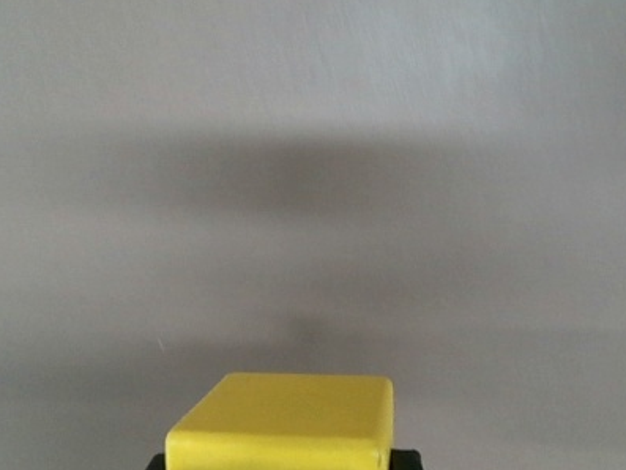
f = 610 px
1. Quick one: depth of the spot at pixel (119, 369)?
28.2 centimetres.
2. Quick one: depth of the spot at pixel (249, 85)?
25.0 centimetres.
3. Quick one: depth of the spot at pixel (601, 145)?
24.0 centimetres.
